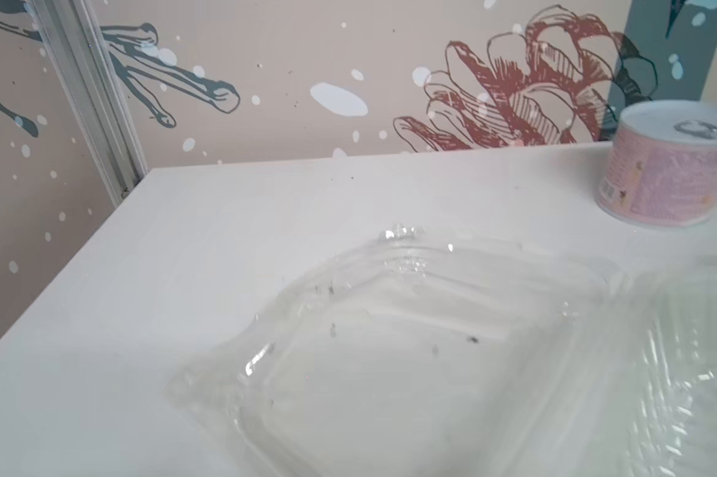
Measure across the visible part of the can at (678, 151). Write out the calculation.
Physical size ≈ 9.2 cm
Opposite edges: (656, 225), (693, 101)
Size in pixels = sqrt((693 - 656)^2 + (225 - 101)^2) = 129 px
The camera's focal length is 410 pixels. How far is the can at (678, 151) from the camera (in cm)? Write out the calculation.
Depth = focal length * physical size / size in pixels = 410 * 9.2 / 129 = 29.2 cm
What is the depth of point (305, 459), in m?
0.201
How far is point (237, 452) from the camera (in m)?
0.208
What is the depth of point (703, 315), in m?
0.239
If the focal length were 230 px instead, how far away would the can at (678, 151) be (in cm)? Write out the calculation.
Depth = focal length * physical size / size in pixels = 230 * 9.2 / 129 = 16.4 cm
